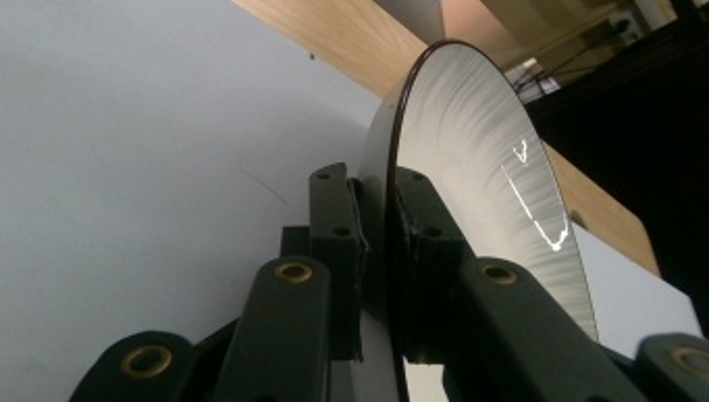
<question>What's the spatial distance between the surface at (3, 76) and the surface at (589, 109)?
A) 171.0cm
B) 355.8cm</question>
<answer>A</answer>
<question>Quick one: the surface at (138, 213) nearer the lens than the surface at (643, 78)?
A) No
B) Yes</question>
<answer>B</answer>
<question>Is the surface at (431, 221) located more distant from the camera compared to the surface at (589, 109)?
A) Yes
B) No</question>
<answer>B</answer>
<question>Which is the far one, the surface at (327, 98) or the surface at (3, 76)?
A) the surface at (3, 76)
B) the surface at (327, 98)</question>
<answer>B</answer>
<question>Say whether the surface at (371, 96) is located less than 30cm from the camera that shot this.
A) No
B) Yes</question>
<answer>B</answer>
<question>Report the point-to-point distance between the surface at (371, 96) and the surface at (138, 213).
A) 8.9cm
B) 18.6cm
C) 12.9cm</question>
<answer>C</answer>
<question>Estimate the distance that separates the surface at (643, 78) and the surface at (327, 98).
A) 157.4cm
B) 79.6cm</question>
<answer>A</answer>
